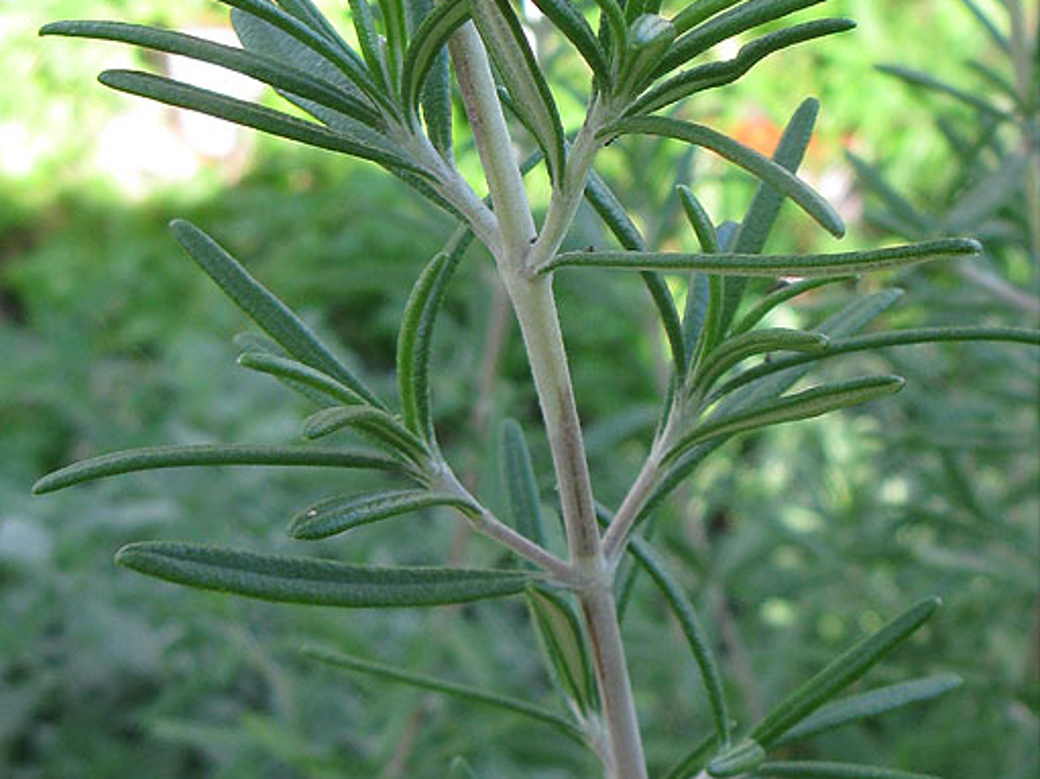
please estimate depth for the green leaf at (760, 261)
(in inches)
8 inches
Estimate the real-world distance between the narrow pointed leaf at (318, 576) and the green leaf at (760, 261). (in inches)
2 inches
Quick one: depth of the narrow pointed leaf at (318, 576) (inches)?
8 inches
